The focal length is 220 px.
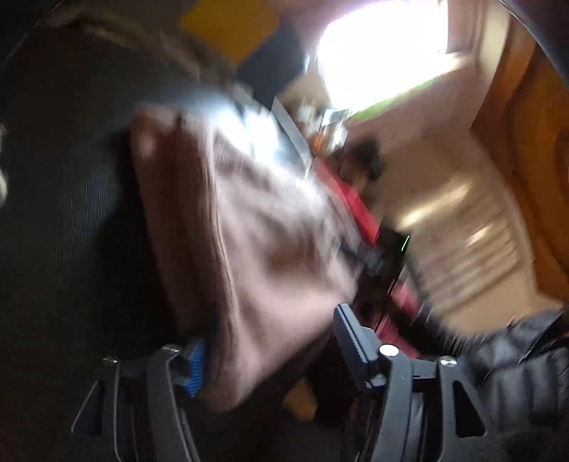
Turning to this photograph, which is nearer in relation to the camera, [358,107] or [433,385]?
[433,385]

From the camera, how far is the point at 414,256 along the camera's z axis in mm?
2841

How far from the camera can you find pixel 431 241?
2707 millimetres

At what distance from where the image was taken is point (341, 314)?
0.105 m

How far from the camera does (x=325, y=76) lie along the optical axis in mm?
1357

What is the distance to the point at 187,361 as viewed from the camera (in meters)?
0.069

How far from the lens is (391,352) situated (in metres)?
0.071

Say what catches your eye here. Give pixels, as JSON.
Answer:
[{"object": "sweater", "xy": [249, 220]}]

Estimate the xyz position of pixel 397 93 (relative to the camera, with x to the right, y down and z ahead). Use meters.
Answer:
(1.138, -1.483, 1.518)

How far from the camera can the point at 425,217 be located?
269.2 cm

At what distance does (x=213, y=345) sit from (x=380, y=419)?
77mm

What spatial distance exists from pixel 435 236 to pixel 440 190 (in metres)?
0.700

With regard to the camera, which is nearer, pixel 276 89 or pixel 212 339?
pixel 212 339

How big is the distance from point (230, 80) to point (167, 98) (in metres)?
0.665

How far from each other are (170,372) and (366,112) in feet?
7.390

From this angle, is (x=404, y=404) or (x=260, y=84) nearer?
(x=404, y=404)

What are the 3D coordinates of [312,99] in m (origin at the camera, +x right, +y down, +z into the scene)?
(0.272, -1.267, 1.573)

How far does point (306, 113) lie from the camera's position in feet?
5.115
